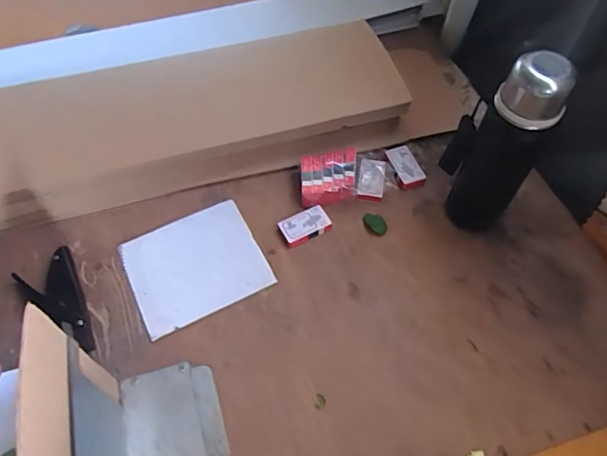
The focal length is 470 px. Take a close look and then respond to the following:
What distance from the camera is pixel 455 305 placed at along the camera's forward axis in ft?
1.988

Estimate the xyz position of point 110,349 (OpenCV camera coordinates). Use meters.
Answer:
(-0.237, 0.148, 0.571)

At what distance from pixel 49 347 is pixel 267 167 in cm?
41.0

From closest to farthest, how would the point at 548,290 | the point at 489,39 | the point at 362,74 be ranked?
1. the point at 548,290
2. the point at 362,74
3. the point at 489,39

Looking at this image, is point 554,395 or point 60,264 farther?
point 60,264

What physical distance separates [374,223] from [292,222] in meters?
0.118

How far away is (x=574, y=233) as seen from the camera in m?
0.658

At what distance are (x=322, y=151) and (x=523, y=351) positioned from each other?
386mm

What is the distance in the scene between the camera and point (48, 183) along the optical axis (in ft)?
2.049

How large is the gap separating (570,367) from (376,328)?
0.772 feet

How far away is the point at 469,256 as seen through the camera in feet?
2.092

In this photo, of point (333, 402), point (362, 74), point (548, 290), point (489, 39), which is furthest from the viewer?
point (489, 39)

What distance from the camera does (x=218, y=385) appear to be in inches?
21.90

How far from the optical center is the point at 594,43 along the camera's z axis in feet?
2.017

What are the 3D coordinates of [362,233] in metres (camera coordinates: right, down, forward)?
(0.084, 0.007, 0.659)

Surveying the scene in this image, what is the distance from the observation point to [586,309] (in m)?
0.605

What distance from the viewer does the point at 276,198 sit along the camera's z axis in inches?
27.06

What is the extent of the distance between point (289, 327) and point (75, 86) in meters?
0.478

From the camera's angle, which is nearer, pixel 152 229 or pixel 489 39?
pixel 152 229

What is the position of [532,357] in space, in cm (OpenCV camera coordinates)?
(28.2, 15.8, 57.1)

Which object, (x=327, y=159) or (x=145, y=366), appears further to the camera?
(x=327, y=159)

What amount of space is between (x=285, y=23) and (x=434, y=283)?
587 mm

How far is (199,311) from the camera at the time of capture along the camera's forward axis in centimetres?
59.8
